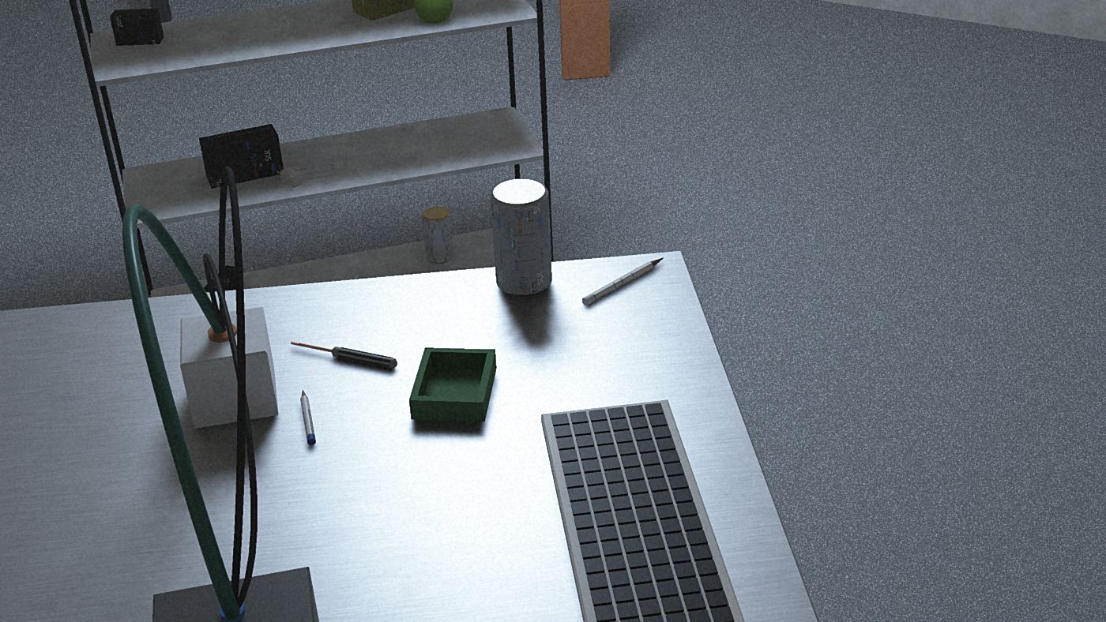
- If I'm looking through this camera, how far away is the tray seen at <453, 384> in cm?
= 143
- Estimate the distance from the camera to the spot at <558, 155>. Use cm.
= 371
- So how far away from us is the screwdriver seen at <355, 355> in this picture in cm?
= 147
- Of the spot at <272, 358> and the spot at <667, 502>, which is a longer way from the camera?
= spot at <272, 358>
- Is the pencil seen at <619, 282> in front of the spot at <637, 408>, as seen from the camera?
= No.
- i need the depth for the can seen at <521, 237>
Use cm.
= 153
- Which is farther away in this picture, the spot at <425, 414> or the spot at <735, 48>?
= spot at <735, 48>
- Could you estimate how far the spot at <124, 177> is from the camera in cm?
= 297
